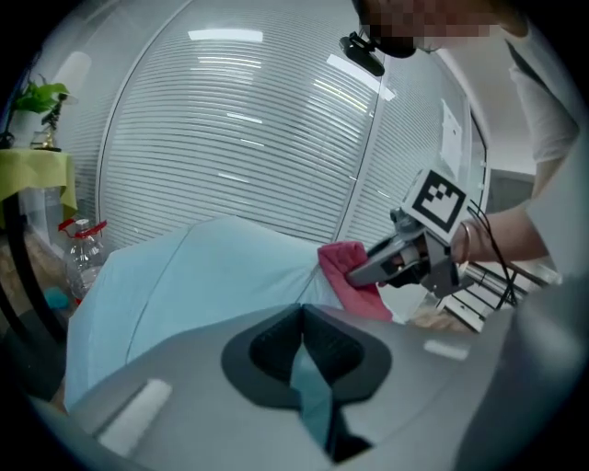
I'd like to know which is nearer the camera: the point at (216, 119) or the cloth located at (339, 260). the cloth located at (339, 260)
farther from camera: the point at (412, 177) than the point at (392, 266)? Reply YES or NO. YES
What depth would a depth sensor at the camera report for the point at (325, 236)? 22.1 in
